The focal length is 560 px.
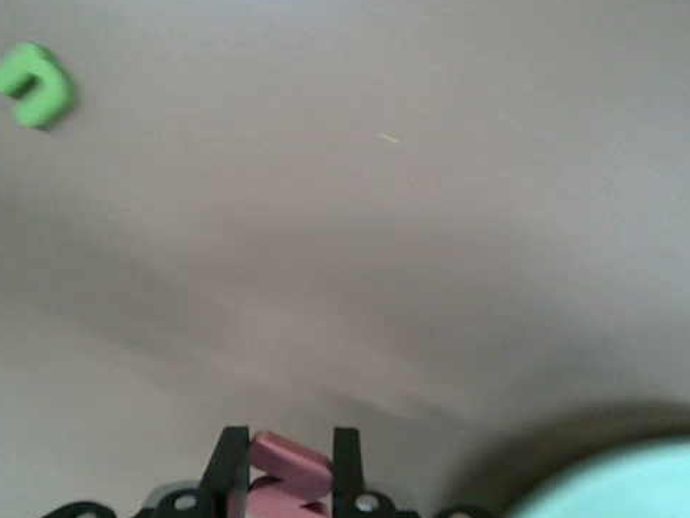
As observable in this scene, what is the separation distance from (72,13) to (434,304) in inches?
6.96

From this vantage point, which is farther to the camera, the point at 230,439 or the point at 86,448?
the point at 86,448

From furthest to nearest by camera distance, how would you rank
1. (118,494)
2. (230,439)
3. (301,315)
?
(118,494)
(301,315)
(230,439)

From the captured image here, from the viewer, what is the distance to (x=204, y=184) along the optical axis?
0.216 metres

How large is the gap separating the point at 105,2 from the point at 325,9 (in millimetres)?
80

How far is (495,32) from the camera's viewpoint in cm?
20.2

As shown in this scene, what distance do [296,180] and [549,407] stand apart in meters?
0.144

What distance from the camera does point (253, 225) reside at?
220 mm

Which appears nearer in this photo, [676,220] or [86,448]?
[676,220]

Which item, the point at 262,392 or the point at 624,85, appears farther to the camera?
the point at 262,392

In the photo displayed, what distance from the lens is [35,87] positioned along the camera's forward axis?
0.675 feet

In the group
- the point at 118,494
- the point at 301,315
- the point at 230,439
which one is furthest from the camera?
the point at 118,494

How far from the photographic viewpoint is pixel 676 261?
0.223m

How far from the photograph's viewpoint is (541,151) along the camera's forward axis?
21.2 cm

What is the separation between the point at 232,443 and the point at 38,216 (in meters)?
0.136

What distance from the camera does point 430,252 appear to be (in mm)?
223

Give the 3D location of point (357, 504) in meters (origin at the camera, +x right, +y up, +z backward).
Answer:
(0.003, -0.052, -0.117)

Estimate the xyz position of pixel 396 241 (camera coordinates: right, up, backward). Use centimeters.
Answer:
(2.0, 0.7, -22.1)

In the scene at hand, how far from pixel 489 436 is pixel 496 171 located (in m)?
0.114

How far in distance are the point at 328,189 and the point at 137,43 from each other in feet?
0.292

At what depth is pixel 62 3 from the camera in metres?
0.199

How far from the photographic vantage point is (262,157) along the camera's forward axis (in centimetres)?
21.3

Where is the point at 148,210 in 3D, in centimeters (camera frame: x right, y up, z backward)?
(-7.8, 1.9, -21.9)
